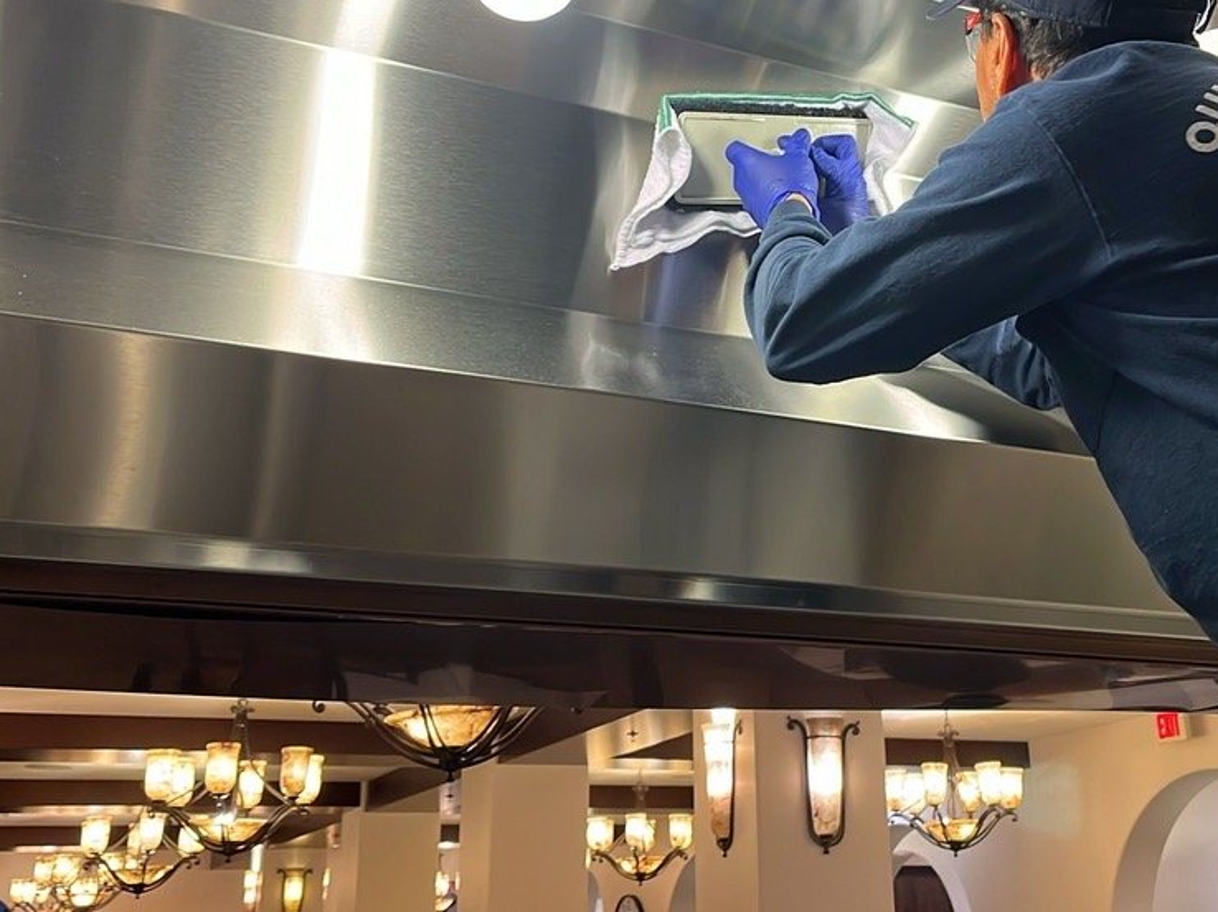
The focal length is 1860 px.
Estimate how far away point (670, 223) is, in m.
2.07
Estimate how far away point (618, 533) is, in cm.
205.2
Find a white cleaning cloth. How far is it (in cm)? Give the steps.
Position in the image: (697, 223)
Edge pixels: (616, 235), (905, 117)
Span in pixels = sqrt((905 - 616)**2 + (235 - 117)**2) = 312 px
Actual span ~ 34.5 cm
Distance from the camera = focal length * actual span / span in pixels = 1860 * 34.5 / 312 = 205.7 cm
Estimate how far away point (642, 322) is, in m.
2.08
